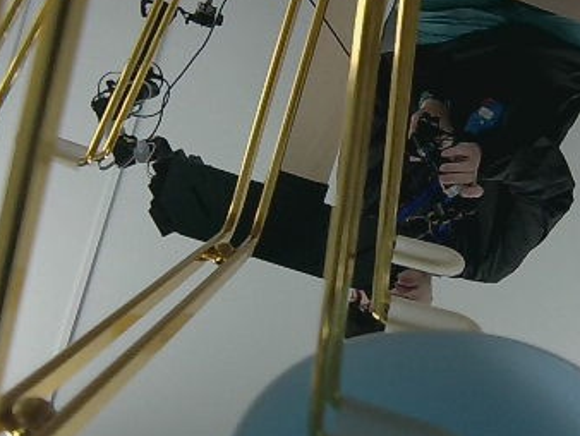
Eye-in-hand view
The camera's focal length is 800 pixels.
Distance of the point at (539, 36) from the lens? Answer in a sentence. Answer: The distance from the camera to the point at (539, 36) is 150.8 centimetres.
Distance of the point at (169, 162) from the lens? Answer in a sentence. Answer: The distance from the camera to the point at (169, 162) is 130.2 centimetres.
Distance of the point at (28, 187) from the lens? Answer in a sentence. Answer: The distance from the camera to the point at (28, 187) is 9.7 centimetres.
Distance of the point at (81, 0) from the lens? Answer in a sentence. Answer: The distance from the camera to the point at (81, 0) is 9.6 centimetres.
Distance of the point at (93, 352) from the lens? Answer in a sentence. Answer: The distance from the camera to the point at (93, 352) is 17.3 centimetres.
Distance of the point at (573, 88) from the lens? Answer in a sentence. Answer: The distance from the camera to the point at (573, 88) is 156.4 centimetres.
